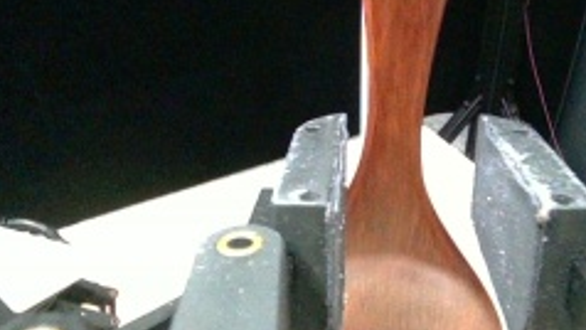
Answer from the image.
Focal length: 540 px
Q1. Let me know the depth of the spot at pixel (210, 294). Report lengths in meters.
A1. It's 0.063 meters away.

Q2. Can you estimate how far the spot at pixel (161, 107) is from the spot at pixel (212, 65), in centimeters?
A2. The distance is about 13.7 centimeters.

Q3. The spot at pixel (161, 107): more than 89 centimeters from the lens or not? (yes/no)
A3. yes

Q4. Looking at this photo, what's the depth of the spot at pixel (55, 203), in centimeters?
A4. That's 117.6 centimeters.

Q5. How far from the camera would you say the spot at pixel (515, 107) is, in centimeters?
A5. Somewhere near 144.3 centimeters.

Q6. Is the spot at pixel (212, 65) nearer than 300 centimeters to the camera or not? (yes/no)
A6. yes

